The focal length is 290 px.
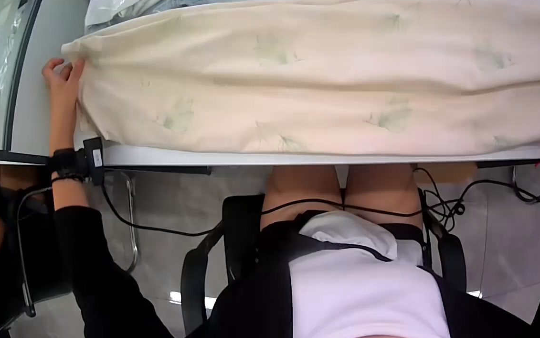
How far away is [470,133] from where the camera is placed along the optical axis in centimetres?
31.2

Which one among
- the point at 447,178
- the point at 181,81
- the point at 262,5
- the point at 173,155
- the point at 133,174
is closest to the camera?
the point at 262,5

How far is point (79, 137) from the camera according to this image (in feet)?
1.271

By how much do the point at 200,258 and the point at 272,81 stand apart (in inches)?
13.54

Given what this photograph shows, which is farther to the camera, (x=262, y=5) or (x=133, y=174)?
(x=133, y=174)

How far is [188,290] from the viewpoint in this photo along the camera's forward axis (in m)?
0.472

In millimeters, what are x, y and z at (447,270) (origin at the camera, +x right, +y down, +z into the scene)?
(295, 176, 410)

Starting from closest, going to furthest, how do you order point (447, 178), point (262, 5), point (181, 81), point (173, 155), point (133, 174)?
point (262, 5) < point (181, 81) < point (173, 155) < point (447, 178) < point (133, 174)

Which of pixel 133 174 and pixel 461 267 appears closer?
pixel 461 267

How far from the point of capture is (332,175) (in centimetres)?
58.7

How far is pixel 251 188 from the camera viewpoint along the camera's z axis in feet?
3.629

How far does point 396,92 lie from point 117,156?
1.337 feet

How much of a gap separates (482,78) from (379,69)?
138mm

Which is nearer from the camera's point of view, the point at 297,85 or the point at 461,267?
the point at 297,85

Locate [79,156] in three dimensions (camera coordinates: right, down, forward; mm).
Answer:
(-274, -14, 357)

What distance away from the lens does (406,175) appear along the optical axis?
537 mm

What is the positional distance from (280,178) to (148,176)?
0.779m

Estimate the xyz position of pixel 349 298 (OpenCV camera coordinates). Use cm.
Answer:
(6.2, 10.5, 21.5)

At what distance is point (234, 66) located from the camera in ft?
1.165

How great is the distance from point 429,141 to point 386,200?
223 millimetres

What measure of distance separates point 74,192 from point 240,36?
0.298m

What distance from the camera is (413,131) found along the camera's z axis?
13.10 inches

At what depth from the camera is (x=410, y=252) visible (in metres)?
0.435
